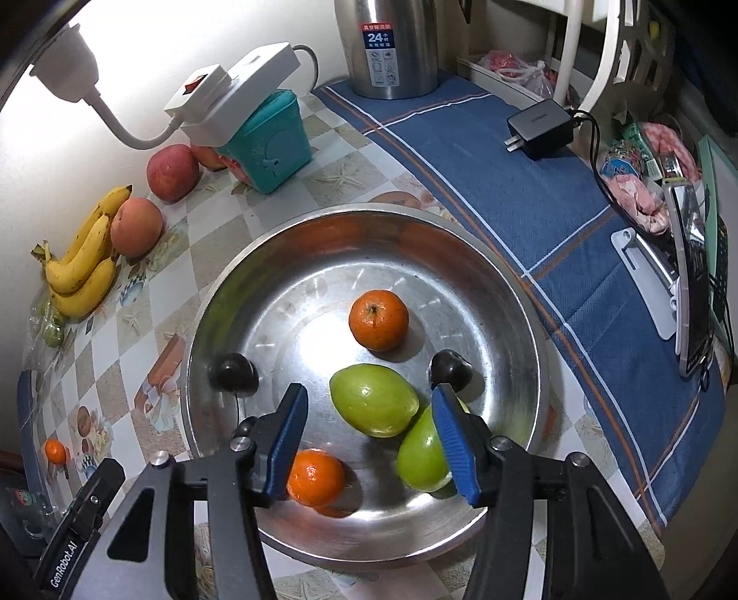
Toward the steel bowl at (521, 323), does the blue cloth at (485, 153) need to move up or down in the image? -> Down.
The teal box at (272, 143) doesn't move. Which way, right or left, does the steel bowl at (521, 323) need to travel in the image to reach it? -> Left.
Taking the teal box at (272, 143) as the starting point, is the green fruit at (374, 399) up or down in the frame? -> Down.
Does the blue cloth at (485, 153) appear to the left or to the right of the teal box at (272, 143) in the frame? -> Right.
